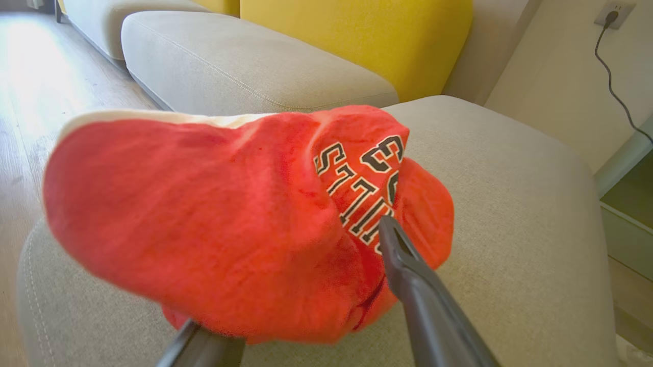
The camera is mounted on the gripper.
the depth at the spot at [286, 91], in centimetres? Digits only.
51.9
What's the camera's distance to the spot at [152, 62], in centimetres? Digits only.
85.9
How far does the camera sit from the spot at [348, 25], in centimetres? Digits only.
92.2
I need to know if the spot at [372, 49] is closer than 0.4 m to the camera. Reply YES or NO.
NO
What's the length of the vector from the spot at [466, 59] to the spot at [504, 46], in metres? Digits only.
0.131
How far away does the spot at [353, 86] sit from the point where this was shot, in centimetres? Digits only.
61.2
